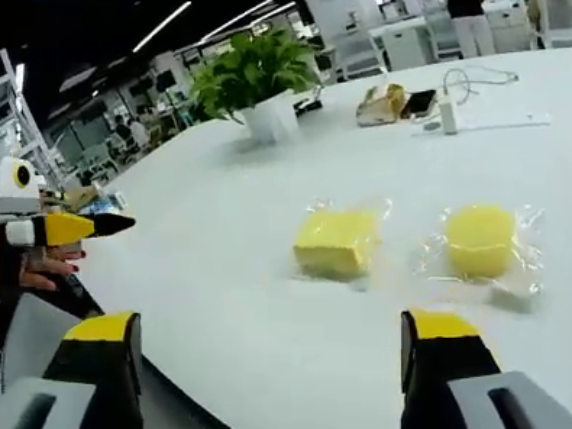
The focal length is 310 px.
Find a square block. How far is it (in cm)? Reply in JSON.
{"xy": [335, 242], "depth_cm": 33.5}
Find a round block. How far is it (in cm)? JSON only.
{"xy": [481, 238], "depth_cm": 23.6}
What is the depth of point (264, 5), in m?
5.12
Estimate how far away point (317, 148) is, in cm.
72.2
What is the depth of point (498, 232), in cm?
22.9
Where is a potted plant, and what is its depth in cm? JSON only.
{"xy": [254, 78], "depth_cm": 72.2}
